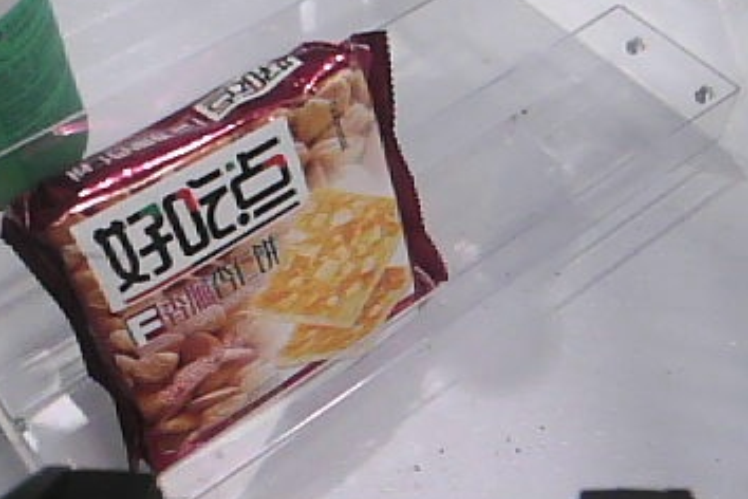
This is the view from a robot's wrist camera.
| depth to the snack packet @ [227, 250] (centimetres) | 35 |
| the snack packet @ [227, 250] width across (centimetres) | 13 |
